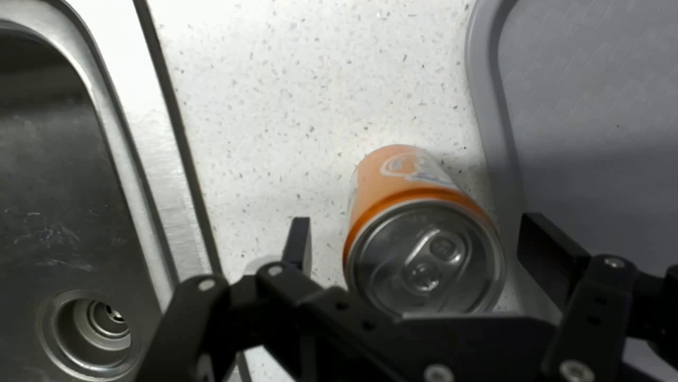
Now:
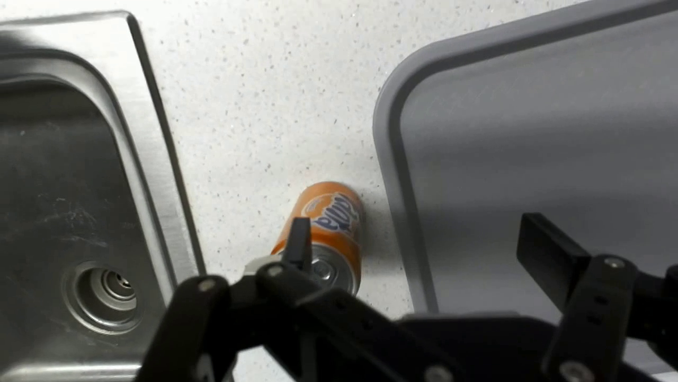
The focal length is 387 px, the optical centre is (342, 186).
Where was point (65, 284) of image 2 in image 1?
[42, 321]
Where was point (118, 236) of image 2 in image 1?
[106, 256]
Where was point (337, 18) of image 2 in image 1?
out of view
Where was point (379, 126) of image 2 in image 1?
[475, 52]
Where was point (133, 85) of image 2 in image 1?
[120, 21]
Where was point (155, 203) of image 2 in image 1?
[154, 193]
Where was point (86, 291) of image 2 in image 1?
[68, 329]
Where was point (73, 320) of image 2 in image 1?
[53, 367]
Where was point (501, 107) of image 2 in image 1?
[641, 20]
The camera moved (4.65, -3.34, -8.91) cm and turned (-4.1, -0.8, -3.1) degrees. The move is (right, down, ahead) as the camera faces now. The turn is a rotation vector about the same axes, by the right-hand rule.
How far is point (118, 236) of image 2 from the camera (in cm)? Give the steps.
Same point in image 1: (106, 256)
Lens distortion: small
With the camera's turn undone = (106, 256) rotated by (4.1, 0.8, 3.1) degrees = (113, 215)
Shift in y = 215 - 236 = -21 px
Pixels from centre = 215 - 186 = 29 px
Depth = (focal length * move down - pixels from centre * move ahead) / shift = (387 * (-3.34) - 29 * (-8.91)) / (-21) = (-1292.58 - (-258.39)) / (-21) = -1034.19 / (-21) = 49.2 cm
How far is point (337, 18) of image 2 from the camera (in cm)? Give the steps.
Same point in image 1: out of view, so can't triangulate
Depth by eye ≈ 27.0 cm
